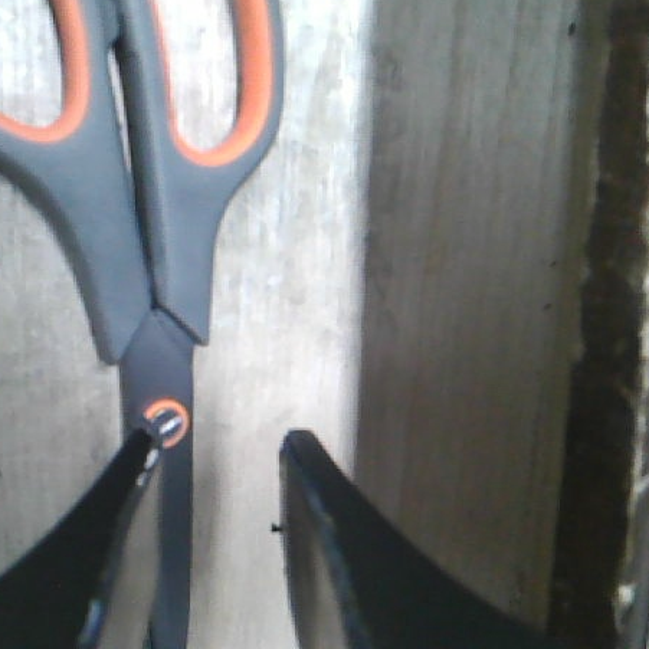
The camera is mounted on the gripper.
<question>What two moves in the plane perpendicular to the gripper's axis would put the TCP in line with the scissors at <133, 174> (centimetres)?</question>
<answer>left 2.2 cm; up 4.1 cm</answer>
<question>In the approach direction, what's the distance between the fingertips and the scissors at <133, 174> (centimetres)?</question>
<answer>about 4.9 cm</answer>
